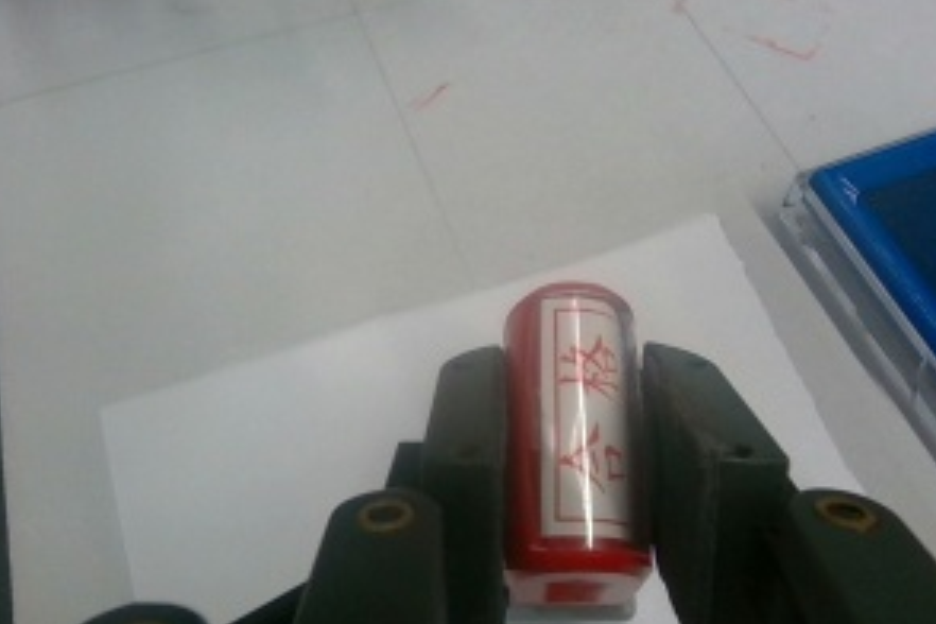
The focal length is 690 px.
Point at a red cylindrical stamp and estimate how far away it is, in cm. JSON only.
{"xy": [581, 565], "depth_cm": 8.2}
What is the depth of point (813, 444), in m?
0.148
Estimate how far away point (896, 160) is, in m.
0.160
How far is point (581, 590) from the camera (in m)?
0.088
